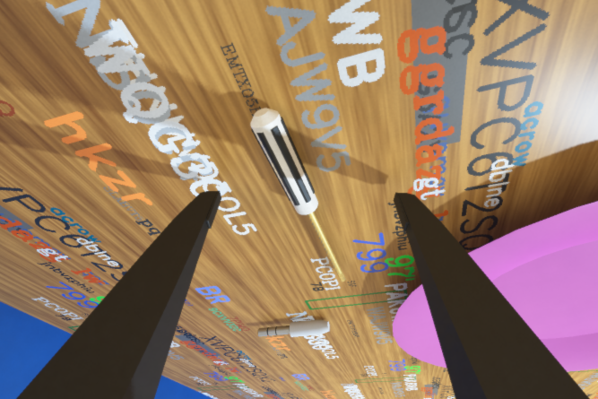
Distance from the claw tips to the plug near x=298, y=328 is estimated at 6.2 in.
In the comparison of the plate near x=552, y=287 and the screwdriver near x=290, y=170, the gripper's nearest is the screwdriver.
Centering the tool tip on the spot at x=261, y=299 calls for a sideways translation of 1.4 in to the left.
